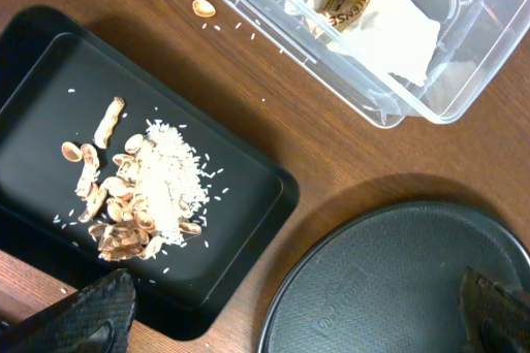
the shallow black tray located at <48, 59> horizontal side vs hand: left
